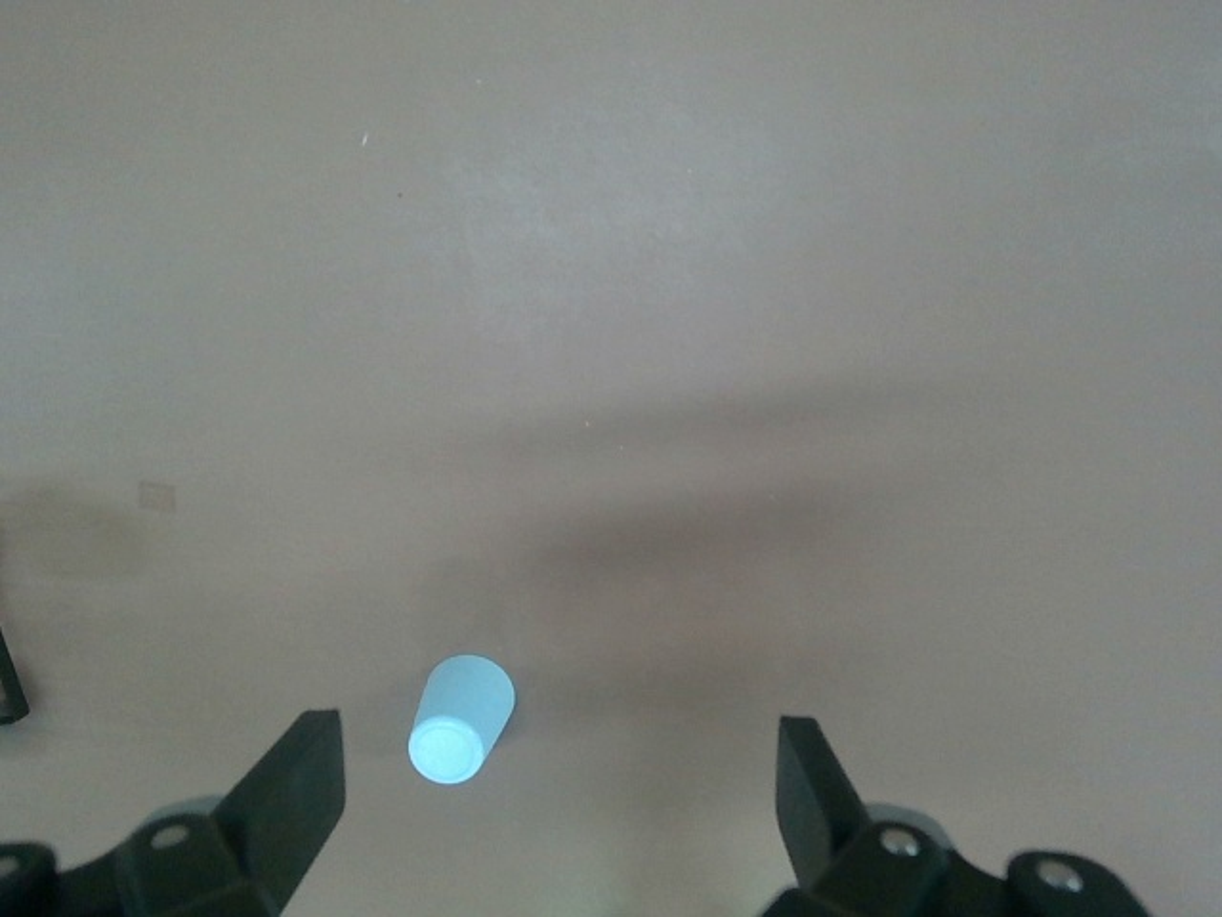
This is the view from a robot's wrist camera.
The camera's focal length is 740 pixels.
Q1. Could you tell me the width of the light blue cup?
A1. 0.066 m

Q2. longest dimension the light blue cup
A2. 0.103 m

Q3. I'd like the distance from the camera to the light blue cup.
A3. 0.568 m

